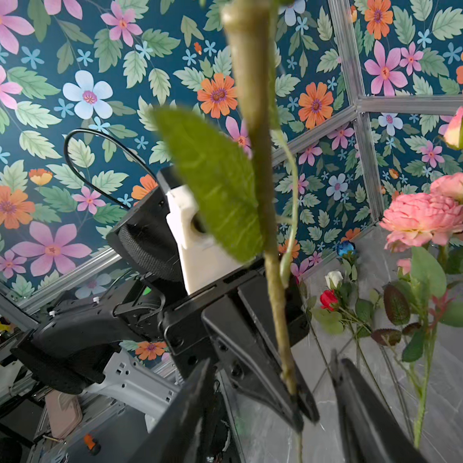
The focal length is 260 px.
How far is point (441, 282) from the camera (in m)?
0.23
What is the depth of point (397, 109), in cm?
65.9
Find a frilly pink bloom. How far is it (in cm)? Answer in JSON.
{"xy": [424, 217], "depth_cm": 22.9}
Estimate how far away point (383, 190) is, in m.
0.89
